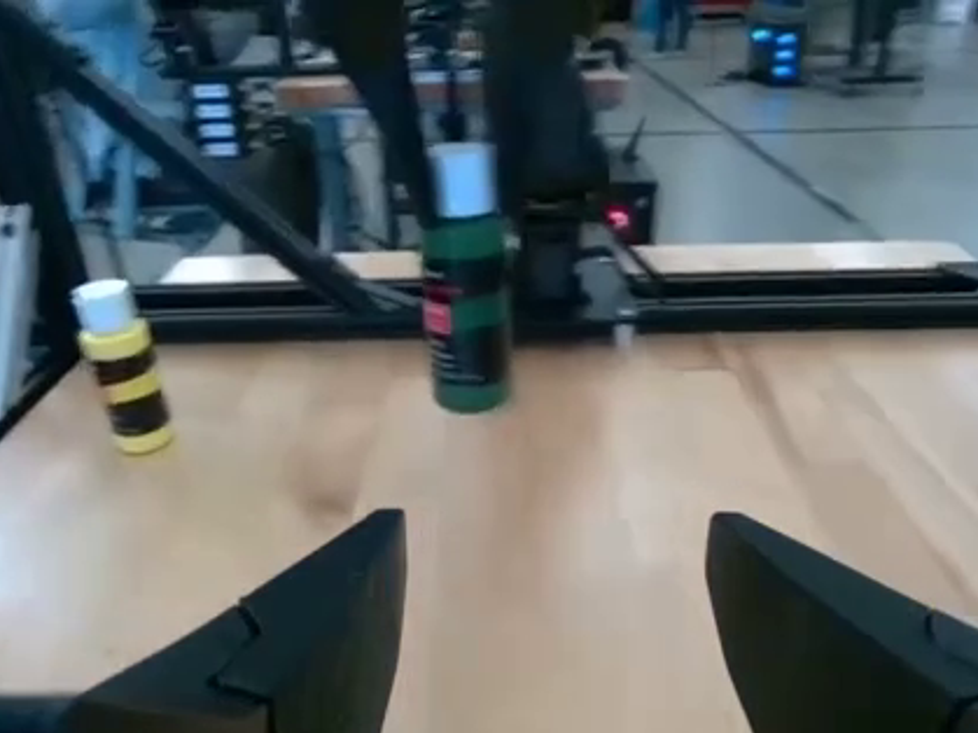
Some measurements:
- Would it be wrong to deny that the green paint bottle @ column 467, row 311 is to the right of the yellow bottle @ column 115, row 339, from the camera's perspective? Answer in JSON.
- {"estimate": "yes"}
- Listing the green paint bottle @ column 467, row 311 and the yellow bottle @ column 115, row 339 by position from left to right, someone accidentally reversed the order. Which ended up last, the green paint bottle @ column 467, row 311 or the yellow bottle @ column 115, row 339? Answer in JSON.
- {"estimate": "the yellow bottle"}
